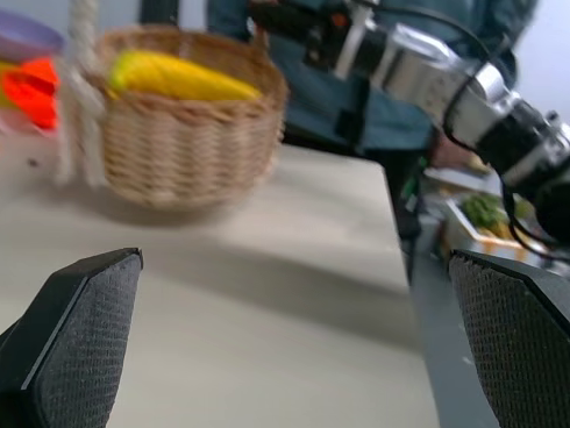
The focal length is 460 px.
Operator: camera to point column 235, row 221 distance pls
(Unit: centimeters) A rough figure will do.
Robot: Somewhere near 46cm.
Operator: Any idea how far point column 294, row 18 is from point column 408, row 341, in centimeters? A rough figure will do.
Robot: Looks like 31cm.
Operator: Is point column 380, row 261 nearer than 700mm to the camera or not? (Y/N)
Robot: Y
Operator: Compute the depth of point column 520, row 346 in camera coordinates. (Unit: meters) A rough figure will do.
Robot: 0.08m from the camera.
